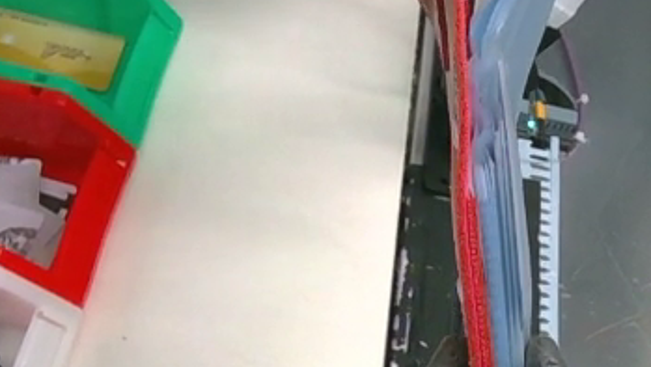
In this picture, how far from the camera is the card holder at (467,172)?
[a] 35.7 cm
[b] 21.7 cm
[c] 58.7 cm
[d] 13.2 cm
[d] 13.2 cm

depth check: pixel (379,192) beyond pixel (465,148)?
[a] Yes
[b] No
[a] Yes

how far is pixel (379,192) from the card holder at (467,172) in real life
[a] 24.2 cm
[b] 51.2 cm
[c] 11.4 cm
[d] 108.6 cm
[b] 51.2 cm

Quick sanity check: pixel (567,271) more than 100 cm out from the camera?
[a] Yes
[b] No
[b] No

